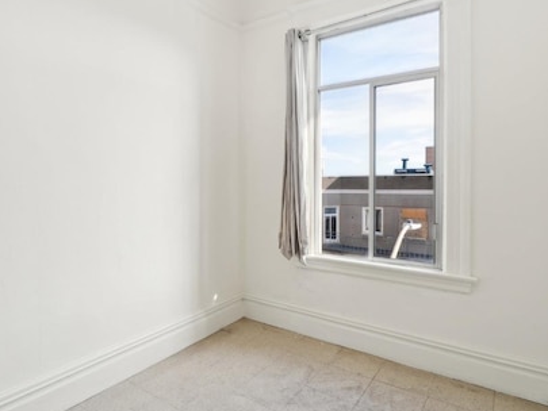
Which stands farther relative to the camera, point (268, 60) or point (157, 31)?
point (268, 60)

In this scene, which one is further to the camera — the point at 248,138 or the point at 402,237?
the point at 248,138

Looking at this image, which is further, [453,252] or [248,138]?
[248,138]

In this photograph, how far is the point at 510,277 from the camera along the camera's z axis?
227cm

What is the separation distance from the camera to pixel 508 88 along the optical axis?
2.21 m

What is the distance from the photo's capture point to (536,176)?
85.4 inches

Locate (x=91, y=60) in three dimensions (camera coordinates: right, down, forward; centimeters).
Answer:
(-108, -86, 197)

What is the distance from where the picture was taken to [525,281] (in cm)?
223

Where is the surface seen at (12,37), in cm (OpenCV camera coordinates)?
(-131, -84, 163)

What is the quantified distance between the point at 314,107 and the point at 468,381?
2.18m

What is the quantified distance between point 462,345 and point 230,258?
179 centimetres

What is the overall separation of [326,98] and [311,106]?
0.46 ft

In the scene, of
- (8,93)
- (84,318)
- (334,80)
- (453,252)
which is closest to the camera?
(8,93)

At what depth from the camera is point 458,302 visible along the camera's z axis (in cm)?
242

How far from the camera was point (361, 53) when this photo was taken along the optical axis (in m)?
2.75

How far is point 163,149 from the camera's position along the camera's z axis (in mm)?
2461

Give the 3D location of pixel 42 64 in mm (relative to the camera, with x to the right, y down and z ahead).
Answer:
(-1230, -751, 1748)

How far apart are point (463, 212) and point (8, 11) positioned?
280cm

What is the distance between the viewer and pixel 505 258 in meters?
2.27

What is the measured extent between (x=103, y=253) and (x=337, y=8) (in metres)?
2.45

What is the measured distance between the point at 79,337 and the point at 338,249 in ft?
6.42

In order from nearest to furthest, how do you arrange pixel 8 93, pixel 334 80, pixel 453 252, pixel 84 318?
pixel 8 93 → pixel 84 318 → pixel 453 252 → pixel 334 80

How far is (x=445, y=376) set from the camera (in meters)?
2.45
